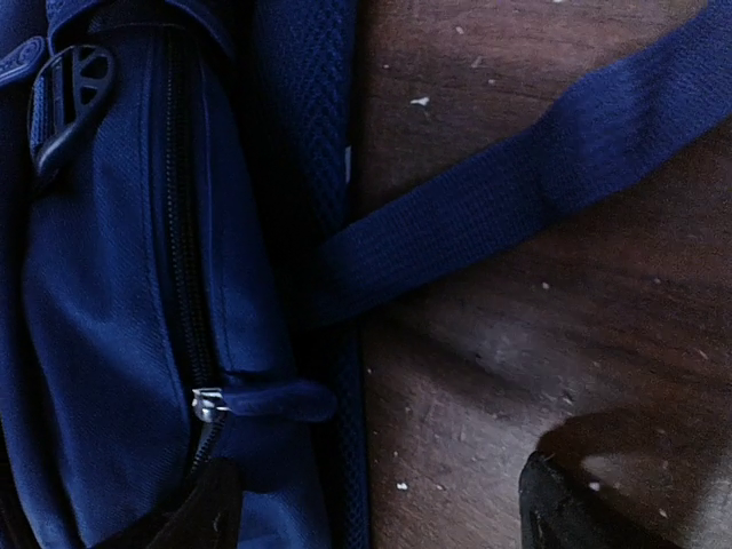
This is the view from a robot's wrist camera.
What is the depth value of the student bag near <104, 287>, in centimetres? about 9.0 centimetres
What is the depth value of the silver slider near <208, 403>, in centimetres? about 9.2 centimetres
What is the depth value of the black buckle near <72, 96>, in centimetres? about 8.3 centimetres
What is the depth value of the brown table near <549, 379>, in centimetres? about 8.9 centimetres
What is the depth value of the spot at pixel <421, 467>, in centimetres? about 12.3 centimetres
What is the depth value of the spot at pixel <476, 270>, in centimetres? about 9.9 centimetres
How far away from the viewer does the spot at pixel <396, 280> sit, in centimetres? about 10.6 centimetres
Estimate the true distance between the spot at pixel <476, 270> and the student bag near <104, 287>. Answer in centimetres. about 10.2 centimetres
